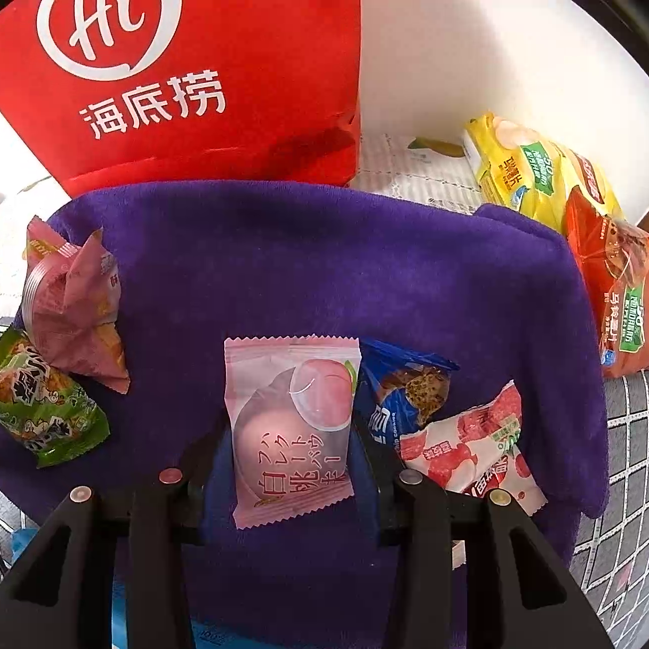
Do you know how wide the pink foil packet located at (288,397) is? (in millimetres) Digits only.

41

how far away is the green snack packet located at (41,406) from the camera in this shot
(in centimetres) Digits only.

11.2

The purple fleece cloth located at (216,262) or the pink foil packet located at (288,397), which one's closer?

pink foil packet

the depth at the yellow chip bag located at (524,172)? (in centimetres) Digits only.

13.3

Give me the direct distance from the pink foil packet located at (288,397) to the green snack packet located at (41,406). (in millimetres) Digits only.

124

